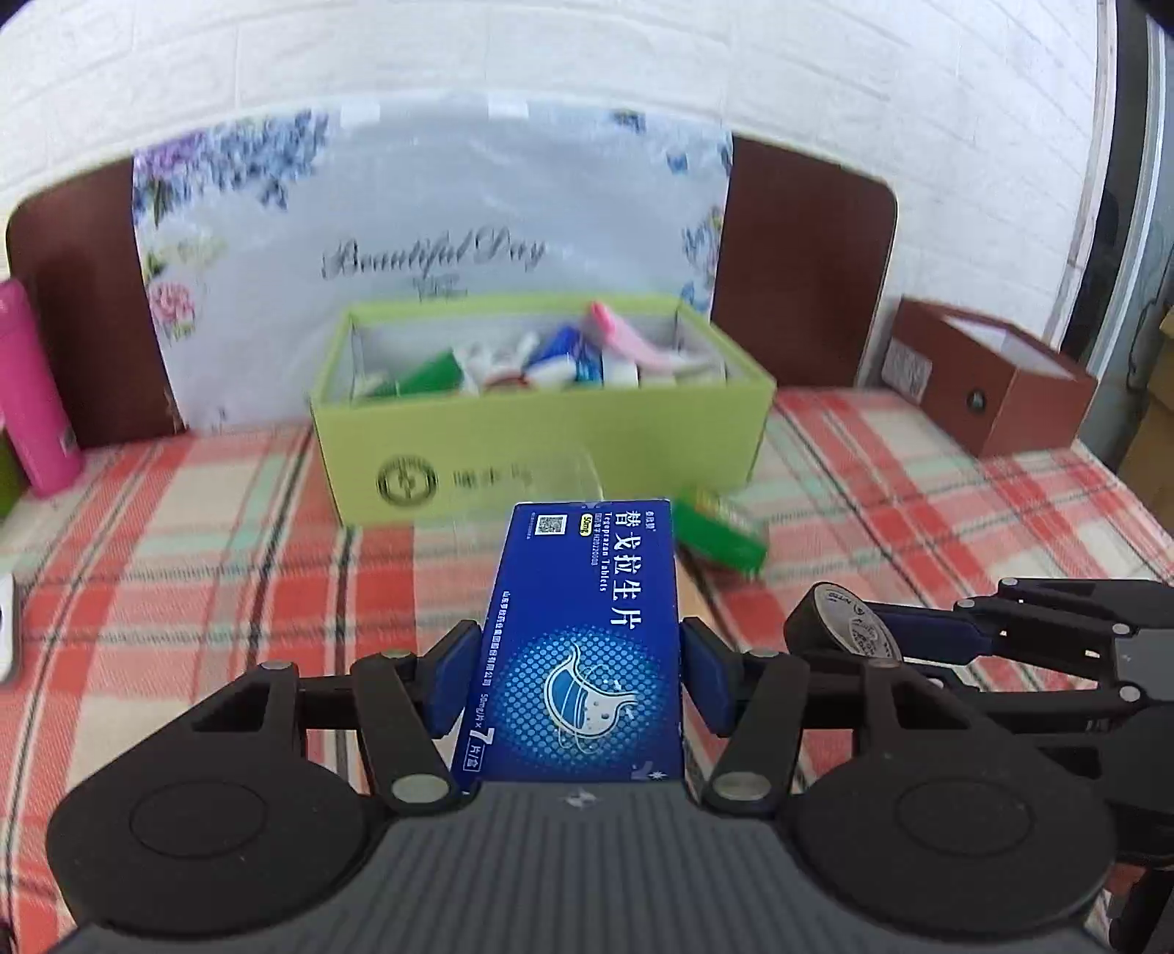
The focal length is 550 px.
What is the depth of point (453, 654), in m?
0.126
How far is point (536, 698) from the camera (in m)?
0.120
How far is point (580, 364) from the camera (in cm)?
38.2
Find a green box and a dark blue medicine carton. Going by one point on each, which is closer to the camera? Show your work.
Green box: at (401, 459), depth ≈ 29.5 cm
Dark blue medicine carton: at (577, 680), depth ≈ 12.4 cm
Comparison: 12.4 < 29.5
Closer to the camera: dark blue medicine carton
